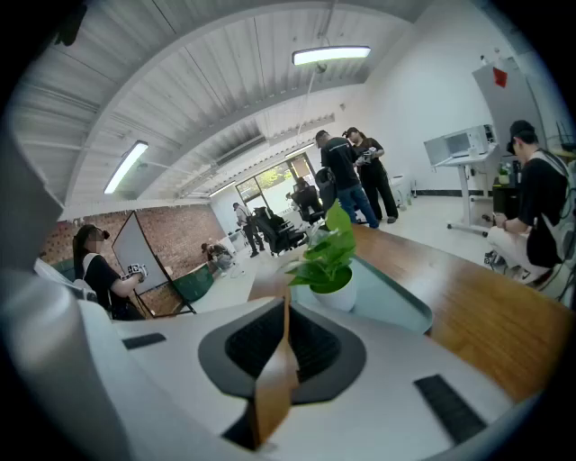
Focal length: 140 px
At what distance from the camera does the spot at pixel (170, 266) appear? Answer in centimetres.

Estimated at 272.0 cm.

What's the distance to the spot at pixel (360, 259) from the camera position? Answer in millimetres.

Roughly 394 mm from the viewpoint.

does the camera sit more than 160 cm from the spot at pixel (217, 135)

Yep

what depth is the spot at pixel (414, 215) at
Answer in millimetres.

It's roughly 1764 mm from the lens.

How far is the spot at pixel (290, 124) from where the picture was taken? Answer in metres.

Maybe 3.451 m.

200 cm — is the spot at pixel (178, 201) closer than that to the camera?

Nope

